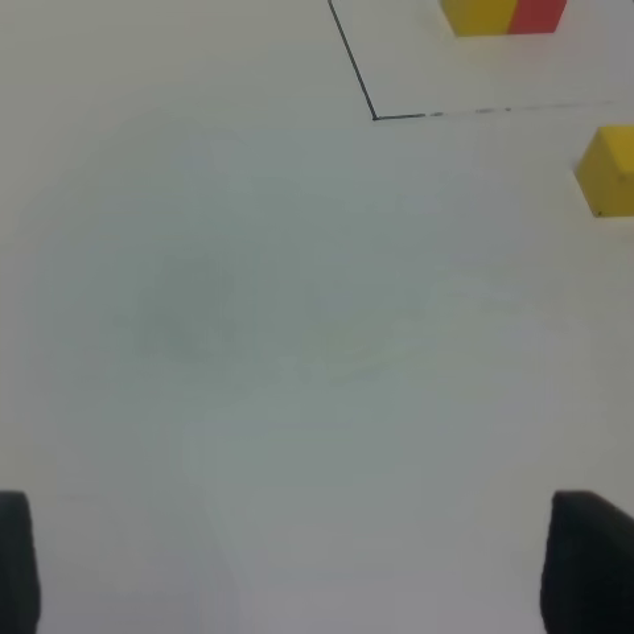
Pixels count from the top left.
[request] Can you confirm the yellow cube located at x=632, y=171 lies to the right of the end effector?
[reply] Yes
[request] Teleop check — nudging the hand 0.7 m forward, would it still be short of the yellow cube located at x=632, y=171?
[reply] No
